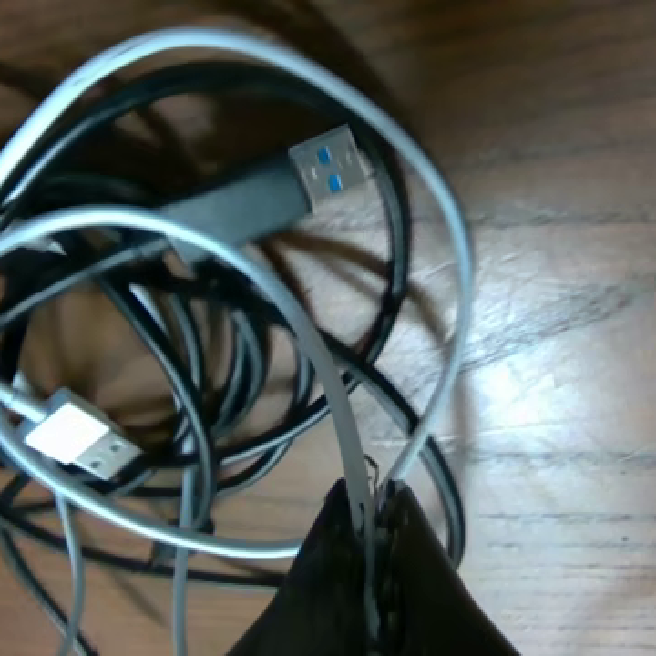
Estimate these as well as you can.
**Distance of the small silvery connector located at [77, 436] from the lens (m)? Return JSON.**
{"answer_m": 0.148}

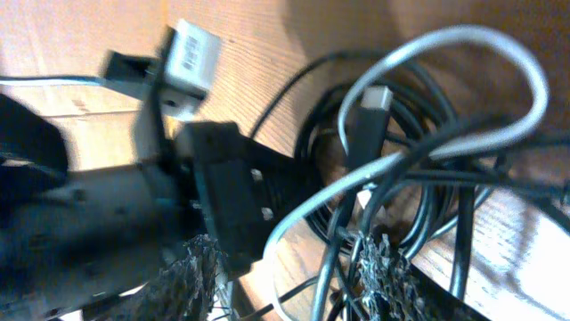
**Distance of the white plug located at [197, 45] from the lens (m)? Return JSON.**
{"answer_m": 0.149}

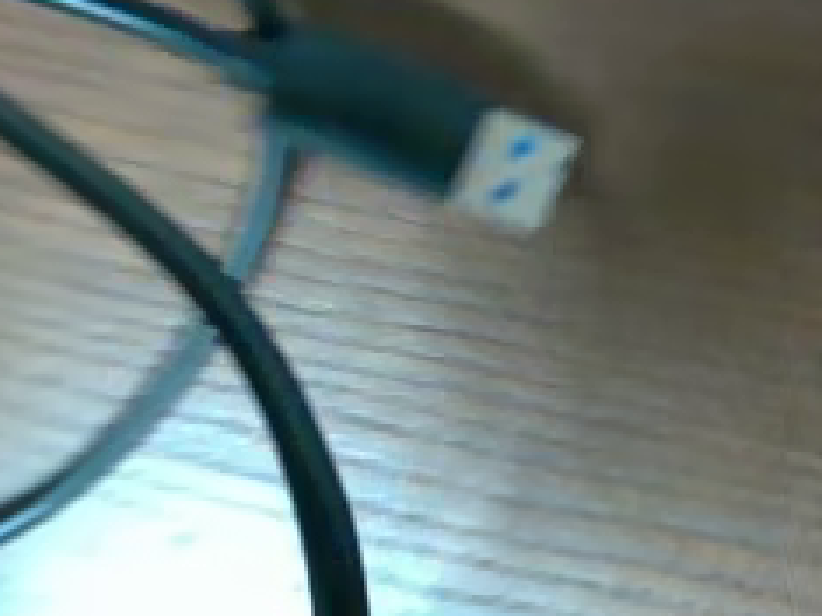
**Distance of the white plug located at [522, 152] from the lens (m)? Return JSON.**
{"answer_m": 0.156}

